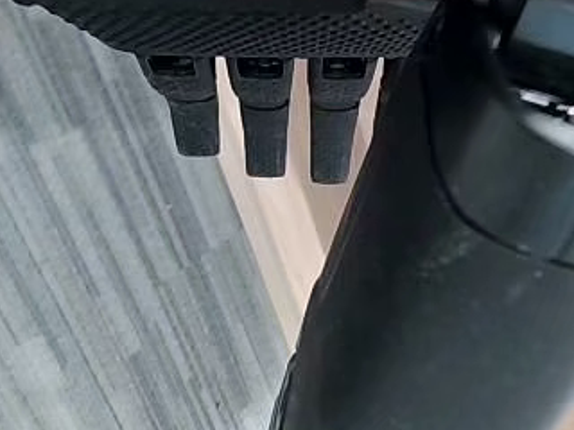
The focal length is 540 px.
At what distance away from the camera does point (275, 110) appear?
0.471 feet

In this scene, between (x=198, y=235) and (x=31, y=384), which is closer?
(x=31, y=384)

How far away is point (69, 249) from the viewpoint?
2.251ft

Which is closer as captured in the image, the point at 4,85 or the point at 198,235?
the point at 4,85

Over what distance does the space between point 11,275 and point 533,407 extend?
26.07 inches

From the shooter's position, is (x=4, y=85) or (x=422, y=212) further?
(x=4, y=85)

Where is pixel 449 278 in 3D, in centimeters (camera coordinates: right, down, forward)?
(2.0, 0.8, 6.7)

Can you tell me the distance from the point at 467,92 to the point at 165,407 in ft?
2.657

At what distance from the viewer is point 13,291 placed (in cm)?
63.7

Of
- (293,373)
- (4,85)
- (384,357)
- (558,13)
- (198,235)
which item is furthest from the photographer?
(198,235)

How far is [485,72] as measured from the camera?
0.187ft

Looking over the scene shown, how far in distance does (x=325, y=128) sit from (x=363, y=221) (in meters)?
0.079

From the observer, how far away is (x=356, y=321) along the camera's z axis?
78mm

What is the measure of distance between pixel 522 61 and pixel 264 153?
0.379 feet

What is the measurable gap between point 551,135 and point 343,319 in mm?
40

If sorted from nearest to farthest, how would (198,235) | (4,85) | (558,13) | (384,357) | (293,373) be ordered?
(558,13) → (384,357) → (293,373) → (4,85) → (198,235)

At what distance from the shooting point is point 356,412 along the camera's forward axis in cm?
8.2

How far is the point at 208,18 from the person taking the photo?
0.279ft

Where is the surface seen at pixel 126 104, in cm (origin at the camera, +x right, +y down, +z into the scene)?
(-22.1, -15.3, 74.3)

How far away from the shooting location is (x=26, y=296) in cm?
64.8

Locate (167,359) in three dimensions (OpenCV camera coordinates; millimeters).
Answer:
(-168, 201, 794)

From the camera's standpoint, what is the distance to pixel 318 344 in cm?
8.7
